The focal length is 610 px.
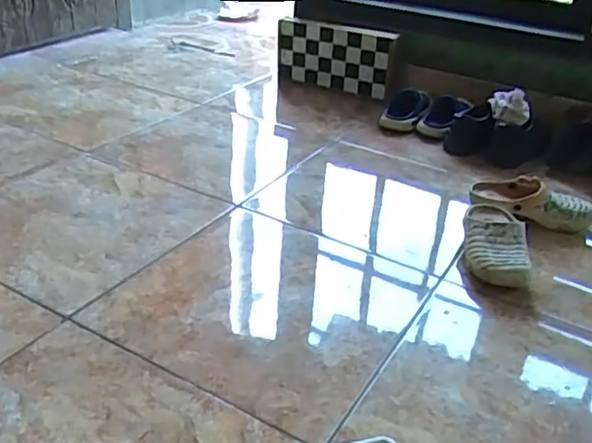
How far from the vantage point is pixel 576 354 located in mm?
833

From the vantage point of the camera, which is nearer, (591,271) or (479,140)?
(591,271)

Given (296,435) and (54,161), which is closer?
(296,435)

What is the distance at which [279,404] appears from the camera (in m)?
0.727

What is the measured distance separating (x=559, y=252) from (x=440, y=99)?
59.5 cm

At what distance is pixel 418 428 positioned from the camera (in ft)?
2.330

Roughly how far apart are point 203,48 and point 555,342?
166.7cm

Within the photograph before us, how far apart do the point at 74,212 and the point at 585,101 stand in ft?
3.896

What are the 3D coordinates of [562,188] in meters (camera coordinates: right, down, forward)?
(0.564, -0.070, 1.284)

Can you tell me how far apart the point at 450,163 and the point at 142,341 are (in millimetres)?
816

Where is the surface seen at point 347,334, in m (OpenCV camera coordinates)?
(0.071, 0.157, 0.843)

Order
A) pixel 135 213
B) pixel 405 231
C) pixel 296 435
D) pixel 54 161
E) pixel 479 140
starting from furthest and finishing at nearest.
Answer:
1. pixel 405 231
2. pixel 479 140
3. pixel 54 161
4. pixel 135 213
5. pixel 296 435

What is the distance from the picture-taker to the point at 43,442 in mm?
666

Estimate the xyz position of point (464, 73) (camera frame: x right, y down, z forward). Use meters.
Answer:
(0.442, -0.387, 1.587)

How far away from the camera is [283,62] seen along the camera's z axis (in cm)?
178.1

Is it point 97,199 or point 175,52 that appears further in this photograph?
point 175,52

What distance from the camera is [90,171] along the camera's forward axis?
1.226 metres

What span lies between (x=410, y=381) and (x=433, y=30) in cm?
108.2

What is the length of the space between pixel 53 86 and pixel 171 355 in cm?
112.4

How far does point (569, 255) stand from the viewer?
1.050 meters

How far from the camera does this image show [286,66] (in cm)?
178.6

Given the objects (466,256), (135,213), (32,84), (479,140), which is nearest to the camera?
(466,256)

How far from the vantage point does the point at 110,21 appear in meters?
2.167
